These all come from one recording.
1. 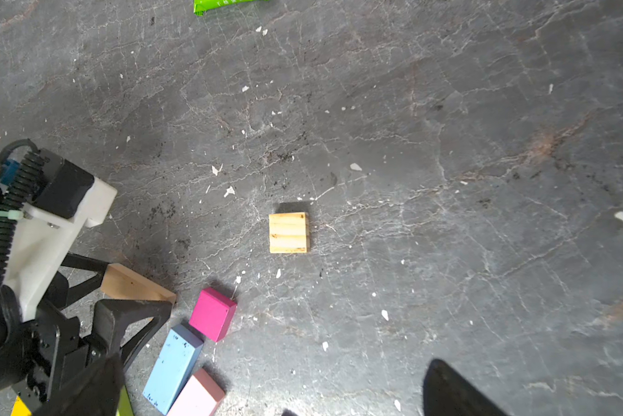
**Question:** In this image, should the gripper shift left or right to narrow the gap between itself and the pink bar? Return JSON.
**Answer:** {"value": "left"}

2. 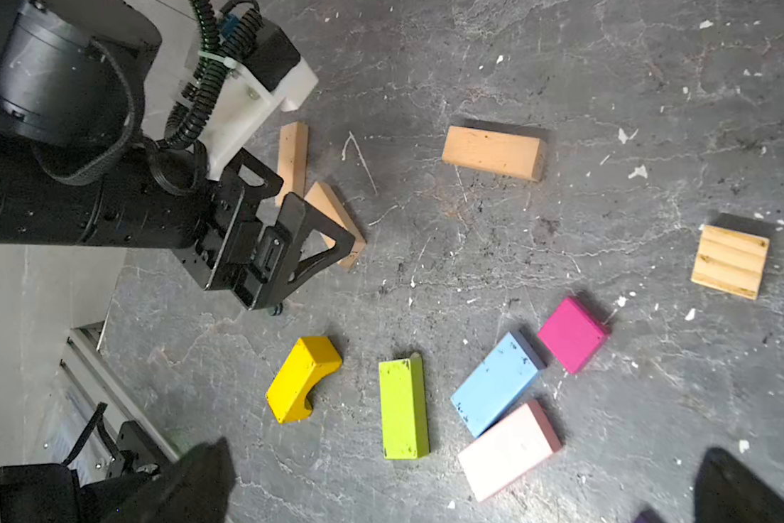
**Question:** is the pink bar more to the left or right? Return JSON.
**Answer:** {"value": "right"}

